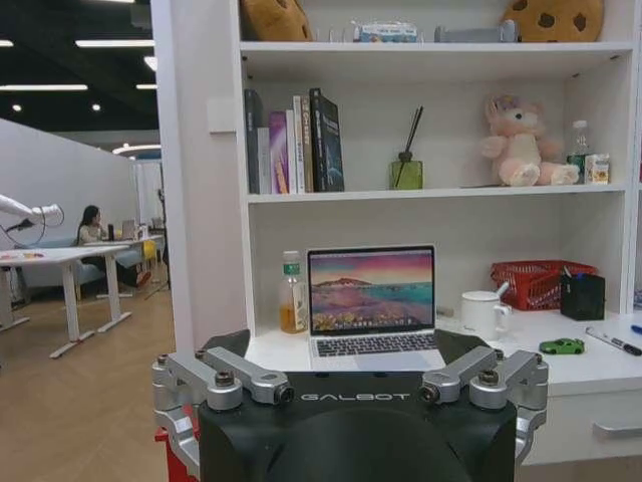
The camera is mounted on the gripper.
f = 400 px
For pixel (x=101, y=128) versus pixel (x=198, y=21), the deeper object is pixel (x=101, y=128).
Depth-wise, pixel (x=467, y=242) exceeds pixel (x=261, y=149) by 23.8 cm.
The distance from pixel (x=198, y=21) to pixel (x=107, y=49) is 541.5 cm.
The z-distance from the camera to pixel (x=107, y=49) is 535.9 cm.
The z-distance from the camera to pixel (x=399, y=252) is 91.1 cm.
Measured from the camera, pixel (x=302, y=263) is 119.9 cm away.
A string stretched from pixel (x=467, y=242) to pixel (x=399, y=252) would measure 41.9 cm.
